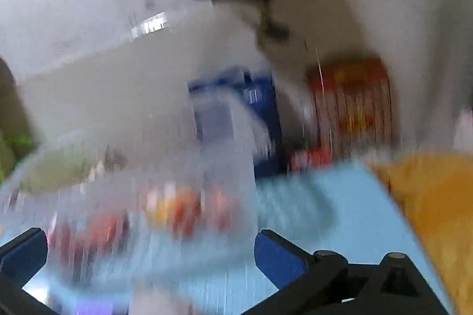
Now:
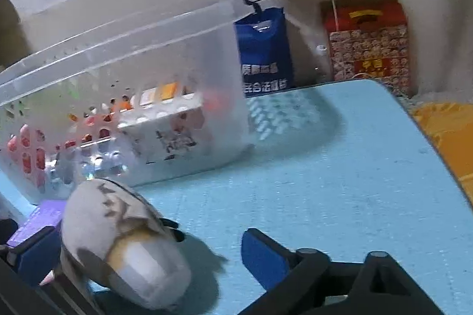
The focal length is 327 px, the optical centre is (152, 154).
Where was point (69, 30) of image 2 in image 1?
[63, 95]
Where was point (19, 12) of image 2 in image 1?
[14, 73]
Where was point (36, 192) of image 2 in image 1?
[69, 281]
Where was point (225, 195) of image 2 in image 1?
[241, 286]
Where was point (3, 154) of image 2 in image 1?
hidden
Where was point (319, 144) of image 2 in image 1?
[316, 236]
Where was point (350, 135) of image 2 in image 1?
[342, 225]
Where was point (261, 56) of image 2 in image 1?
hidden
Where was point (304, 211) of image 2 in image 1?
hidden
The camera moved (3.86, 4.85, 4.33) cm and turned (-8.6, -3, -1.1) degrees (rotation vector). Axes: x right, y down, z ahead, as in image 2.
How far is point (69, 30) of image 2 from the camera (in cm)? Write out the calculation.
In image 1: (63, 95)
Lens distortion: too large to triangulate
Depth by eye ≈ 107.5 cm
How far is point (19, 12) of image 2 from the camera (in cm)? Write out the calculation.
In image 1: (14, 73)
Lens distortion: too large to triangulate
Depth by eye ≈ 109.0 cm
